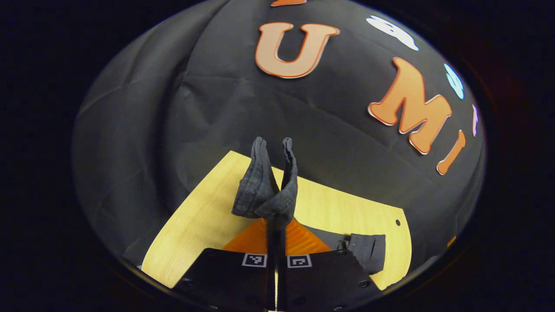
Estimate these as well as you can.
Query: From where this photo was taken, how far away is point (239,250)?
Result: 2.9 in
